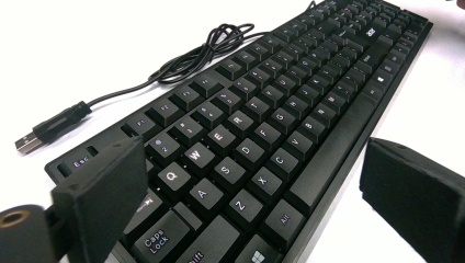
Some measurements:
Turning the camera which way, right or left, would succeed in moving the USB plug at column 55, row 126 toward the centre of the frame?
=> left
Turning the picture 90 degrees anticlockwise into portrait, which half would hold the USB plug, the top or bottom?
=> bottom
